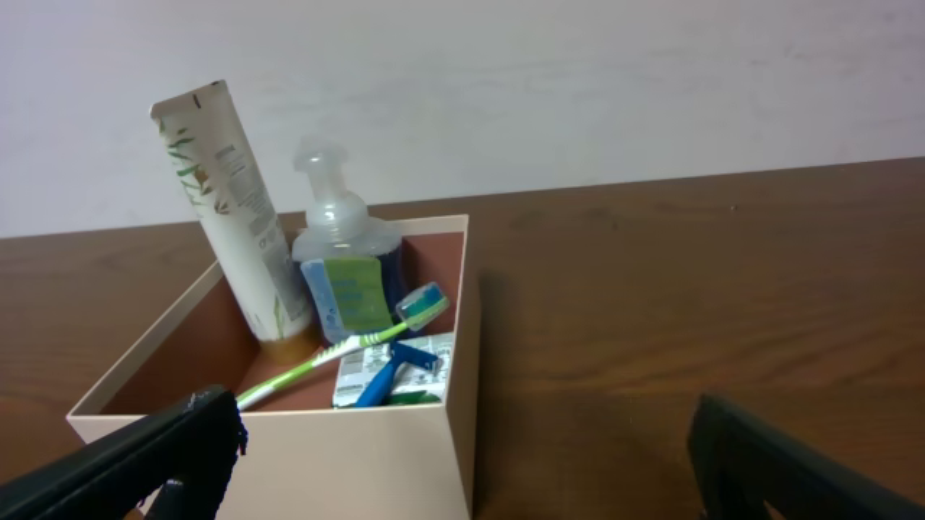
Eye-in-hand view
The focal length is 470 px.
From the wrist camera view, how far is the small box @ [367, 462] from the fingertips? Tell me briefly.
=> Close to 0.145 m.
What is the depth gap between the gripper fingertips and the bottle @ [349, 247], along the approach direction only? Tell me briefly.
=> Roughly 0.215 m ahead of the tips.
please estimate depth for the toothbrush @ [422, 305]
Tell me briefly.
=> Around 0.334 m.
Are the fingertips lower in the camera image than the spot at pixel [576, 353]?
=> Yes.
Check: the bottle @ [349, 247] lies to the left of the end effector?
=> Yes.
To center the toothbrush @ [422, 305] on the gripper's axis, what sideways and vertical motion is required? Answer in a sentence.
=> Shift 0.027 m left and 0.098 m down.
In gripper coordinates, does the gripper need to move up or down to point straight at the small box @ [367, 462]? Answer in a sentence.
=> Move the gripper down.
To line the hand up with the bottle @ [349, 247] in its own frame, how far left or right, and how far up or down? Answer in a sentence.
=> It's 0.074 m left and 0.052 m down in the gripper's frame.
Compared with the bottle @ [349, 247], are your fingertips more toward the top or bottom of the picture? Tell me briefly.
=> The fingertips are nearer the bottom of the picture than the bottle @ [349, 247].
